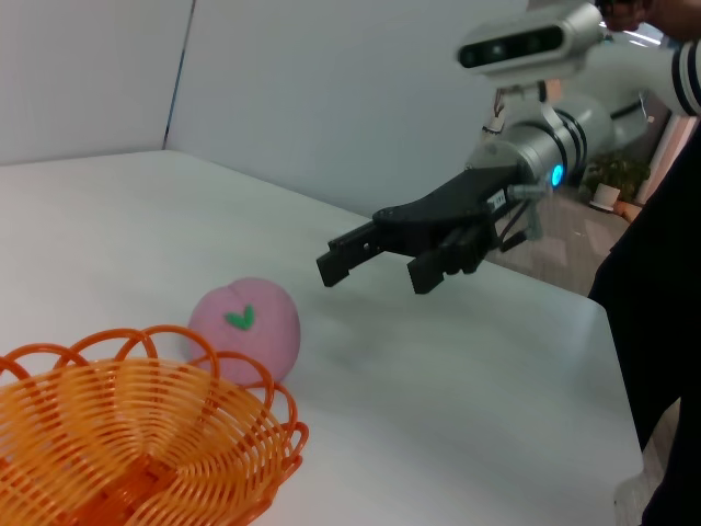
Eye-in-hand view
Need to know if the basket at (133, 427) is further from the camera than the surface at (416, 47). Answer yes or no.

No

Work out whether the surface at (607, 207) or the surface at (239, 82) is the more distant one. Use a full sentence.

Between the surface at (607, 207) and the surface at (239, 82), the more distant from the lens is the surface at (607, 207).

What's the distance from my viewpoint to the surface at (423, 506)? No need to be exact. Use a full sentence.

From the lens, the surface at (423, 506) is about 30 cm away.

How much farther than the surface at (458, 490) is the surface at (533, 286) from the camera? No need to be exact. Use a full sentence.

Behind the surface at (458, 490), at a greater camera distance, sits the surface at (533, 286), by 37 cm.

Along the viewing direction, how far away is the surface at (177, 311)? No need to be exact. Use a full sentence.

Seen from the camera, the surface at (177, 311) lies at a depth of 41 cm.

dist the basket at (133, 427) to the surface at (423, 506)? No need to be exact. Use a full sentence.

From the basket at (133, 427) to the surface at (423, 506) it is 13 cm.

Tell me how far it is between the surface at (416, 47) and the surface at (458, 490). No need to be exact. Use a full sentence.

The distance of the surface at (416, 47) from the surface at (458, 490) is about 52 cm.

